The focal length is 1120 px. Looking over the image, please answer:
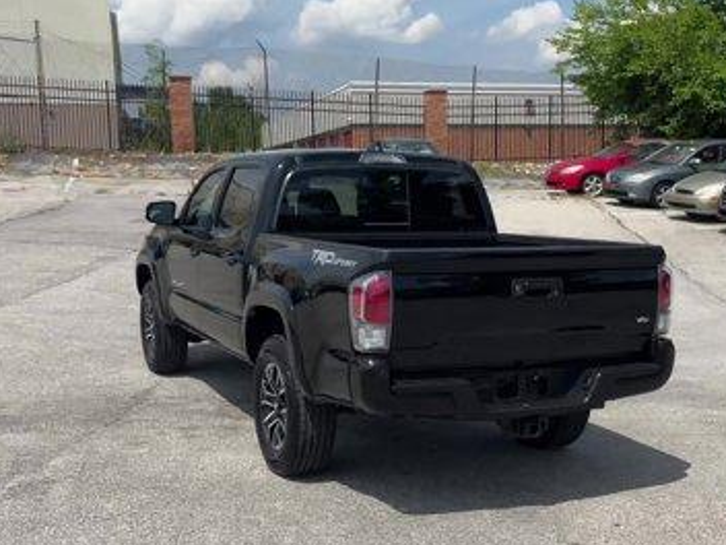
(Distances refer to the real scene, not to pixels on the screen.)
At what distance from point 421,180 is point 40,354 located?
404 cm

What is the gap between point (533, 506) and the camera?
5655mm

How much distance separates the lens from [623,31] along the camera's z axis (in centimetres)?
3188

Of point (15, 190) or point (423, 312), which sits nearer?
point (423, 312)

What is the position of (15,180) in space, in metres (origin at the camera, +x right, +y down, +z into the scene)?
(-8.32, -2.17, 27.56)

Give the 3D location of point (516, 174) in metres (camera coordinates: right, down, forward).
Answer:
(4.37, -2.77, 31.86)

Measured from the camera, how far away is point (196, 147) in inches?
1362

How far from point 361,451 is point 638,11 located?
1198 inches

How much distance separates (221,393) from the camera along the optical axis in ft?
26.8

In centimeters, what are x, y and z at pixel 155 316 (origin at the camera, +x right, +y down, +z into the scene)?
(-162, 35, 884)

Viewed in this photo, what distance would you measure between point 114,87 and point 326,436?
31175 mm

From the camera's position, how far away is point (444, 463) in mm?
6449

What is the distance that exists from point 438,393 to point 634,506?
1257 mm

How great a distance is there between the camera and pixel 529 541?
16.8 ft

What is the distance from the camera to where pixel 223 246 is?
282 inches

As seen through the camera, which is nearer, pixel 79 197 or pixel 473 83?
pixel 79 197

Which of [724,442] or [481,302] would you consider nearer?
[481,302]

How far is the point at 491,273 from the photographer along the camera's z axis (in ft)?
17.8

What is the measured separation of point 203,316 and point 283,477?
1.87 meters

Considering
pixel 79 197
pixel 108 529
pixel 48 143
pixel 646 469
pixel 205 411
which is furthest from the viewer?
pixel 48 143

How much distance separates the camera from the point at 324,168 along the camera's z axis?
7002 millimetres

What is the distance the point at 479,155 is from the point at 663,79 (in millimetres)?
8513

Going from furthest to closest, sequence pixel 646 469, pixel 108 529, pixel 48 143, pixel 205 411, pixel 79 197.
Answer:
1. pixel 48 143
2. pixel 79 197
3. pixel 205 411
4. pixel 646 469
5. pixel 108 529
